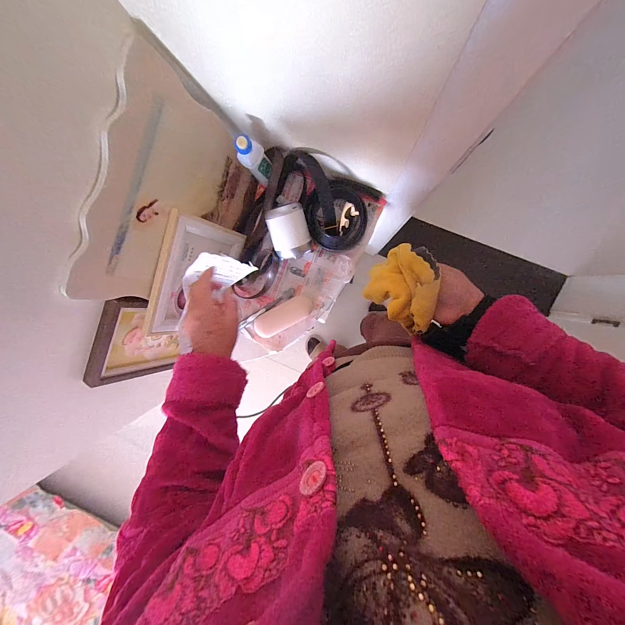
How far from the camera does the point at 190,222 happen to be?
44.1 centimetres

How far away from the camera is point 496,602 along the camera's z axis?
0.392 feet

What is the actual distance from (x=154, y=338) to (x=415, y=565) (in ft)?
1.713

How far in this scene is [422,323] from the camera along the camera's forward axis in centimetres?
40.1

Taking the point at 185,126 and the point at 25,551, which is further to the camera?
the point at 25,551

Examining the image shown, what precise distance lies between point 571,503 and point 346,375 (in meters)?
0.218

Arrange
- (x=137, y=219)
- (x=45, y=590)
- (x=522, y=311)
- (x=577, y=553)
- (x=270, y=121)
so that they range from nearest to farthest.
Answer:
(x=577, y=553) < (x=522, y=311) < (x=137, y=219) < (x=270, y=121) < (x=45, y=590)

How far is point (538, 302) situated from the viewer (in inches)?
49.12

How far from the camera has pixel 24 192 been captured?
261 mm

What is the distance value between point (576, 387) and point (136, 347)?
62.2 centimetres

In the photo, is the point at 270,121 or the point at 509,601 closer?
the point at 509,601

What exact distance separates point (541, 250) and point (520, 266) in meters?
0.168

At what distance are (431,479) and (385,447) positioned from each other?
0.112 feet

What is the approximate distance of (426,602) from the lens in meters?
0.112

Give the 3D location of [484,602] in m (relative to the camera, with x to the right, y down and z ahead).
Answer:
(0.078, 0.131, 0.120)

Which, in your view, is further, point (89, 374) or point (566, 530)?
point (89, 374)

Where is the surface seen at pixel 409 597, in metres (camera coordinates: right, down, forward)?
(0.043, 0.124, 0.116)

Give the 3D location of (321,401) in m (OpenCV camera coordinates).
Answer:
(0.009, 0.082, 0.243)

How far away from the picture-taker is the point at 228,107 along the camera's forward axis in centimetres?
41.2

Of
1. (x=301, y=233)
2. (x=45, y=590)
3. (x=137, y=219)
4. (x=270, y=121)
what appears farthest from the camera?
(x=45, y=590)

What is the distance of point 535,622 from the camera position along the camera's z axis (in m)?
0.111

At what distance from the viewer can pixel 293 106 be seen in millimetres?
407

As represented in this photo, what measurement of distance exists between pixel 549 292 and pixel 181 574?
1.599 m
